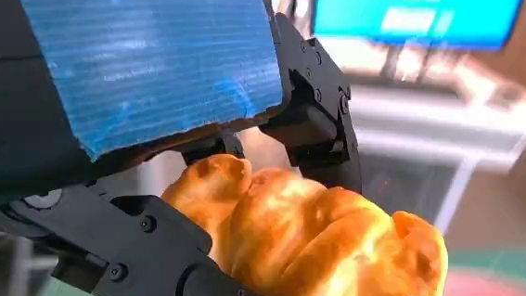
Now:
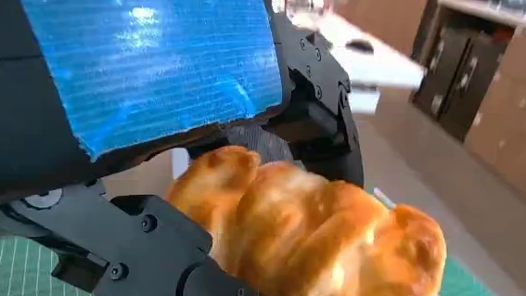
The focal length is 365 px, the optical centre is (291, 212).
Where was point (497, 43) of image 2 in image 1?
out of view
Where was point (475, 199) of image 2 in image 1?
out of view
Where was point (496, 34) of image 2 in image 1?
out of view
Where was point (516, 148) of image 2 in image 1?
out of view
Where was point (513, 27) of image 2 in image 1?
out of view
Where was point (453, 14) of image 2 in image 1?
out of view
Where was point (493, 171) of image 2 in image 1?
out of view
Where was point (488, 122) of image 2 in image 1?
out of view
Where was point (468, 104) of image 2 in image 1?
out of view
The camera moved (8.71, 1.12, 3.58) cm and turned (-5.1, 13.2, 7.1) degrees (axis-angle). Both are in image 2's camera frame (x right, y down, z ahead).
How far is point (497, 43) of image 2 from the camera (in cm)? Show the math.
Same point in image 1: out of view, so can't triangulate
Depth ≈ 218.9 cm
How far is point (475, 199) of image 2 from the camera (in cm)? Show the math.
Same point in image 1: out of view, so can't triangulate
Depth ≈ 199.5 cm
